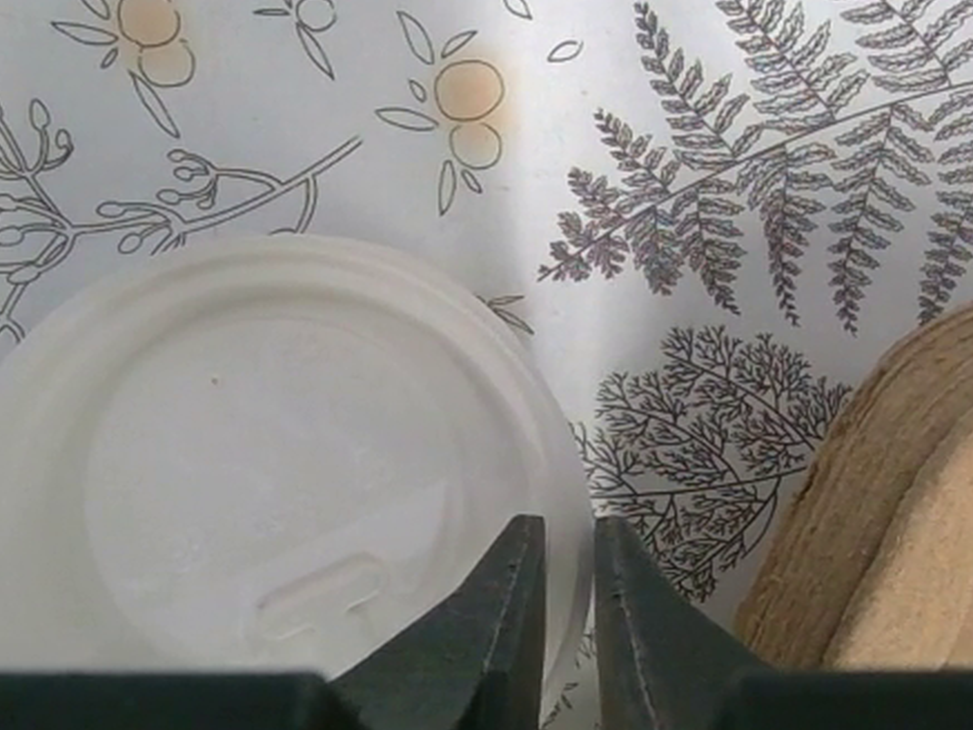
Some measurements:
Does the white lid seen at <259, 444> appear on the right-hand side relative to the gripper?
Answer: Nope.
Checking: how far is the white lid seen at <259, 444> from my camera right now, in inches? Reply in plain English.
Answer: Depth: 7.1 inches.
